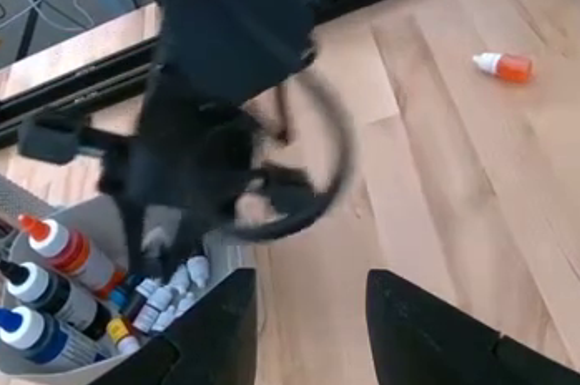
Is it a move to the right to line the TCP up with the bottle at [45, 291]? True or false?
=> false
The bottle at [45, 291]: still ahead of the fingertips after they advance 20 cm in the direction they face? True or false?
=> true
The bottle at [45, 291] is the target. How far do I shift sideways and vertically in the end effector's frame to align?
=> 17.8 cm to the left, 14.6 cm down
